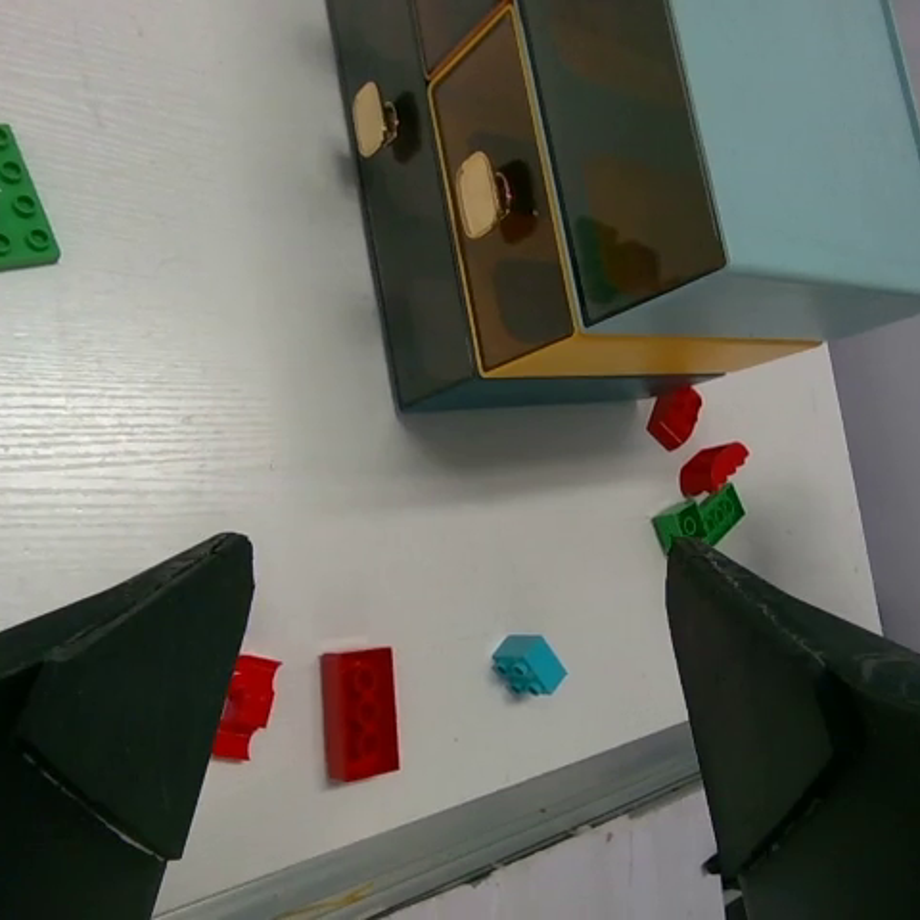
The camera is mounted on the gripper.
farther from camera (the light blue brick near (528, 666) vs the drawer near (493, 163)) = The light blue brick
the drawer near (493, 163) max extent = 16.0 cm
